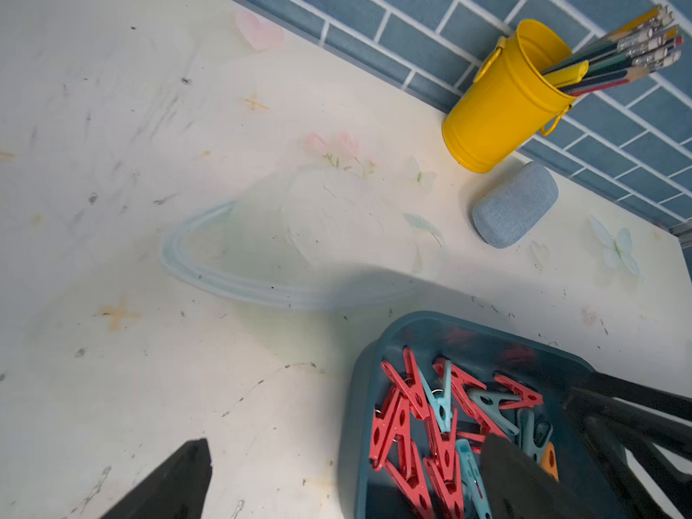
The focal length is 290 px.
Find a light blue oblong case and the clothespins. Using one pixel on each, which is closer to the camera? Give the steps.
Light blue oblong case: at (516, 204), depth ≈ 33.8 cm
Clothespins: at (415, 402), depth ≈ 25.0 cm
Comparison: 25.0 < 33.8
Answer: clothespins
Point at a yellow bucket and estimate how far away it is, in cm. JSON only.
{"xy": [500, 113], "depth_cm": 31.3}
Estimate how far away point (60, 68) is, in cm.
23.5
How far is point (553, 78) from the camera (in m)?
0.283
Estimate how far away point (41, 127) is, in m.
0.217
